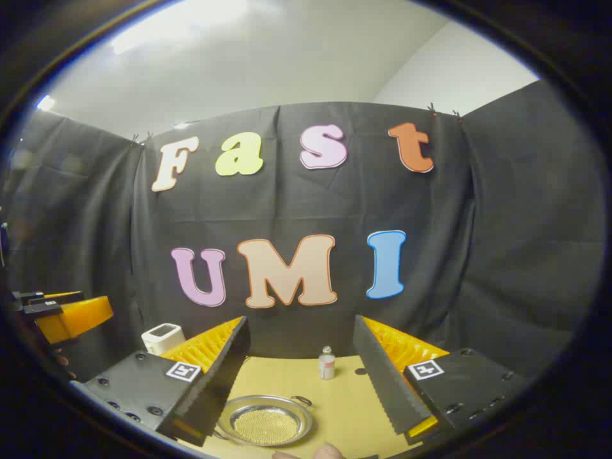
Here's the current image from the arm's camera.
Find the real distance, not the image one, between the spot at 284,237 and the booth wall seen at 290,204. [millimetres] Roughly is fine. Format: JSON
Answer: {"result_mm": 141}
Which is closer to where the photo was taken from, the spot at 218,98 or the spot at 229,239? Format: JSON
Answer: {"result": "spot at 229,239"}
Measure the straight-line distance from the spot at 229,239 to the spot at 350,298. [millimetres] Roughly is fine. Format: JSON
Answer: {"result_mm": 548}
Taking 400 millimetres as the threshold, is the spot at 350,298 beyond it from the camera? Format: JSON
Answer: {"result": true}
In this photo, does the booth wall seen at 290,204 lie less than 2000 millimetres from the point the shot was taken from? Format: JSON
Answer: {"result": true}
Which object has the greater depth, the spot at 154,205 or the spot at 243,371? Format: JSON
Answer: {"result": "spot at 154,205"}
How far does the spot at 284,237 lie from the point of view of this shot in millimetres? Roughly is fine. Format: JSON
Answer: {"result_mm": 766}
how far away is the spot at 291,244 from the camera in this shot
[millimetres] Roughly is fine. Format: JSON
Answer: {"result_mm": 764}
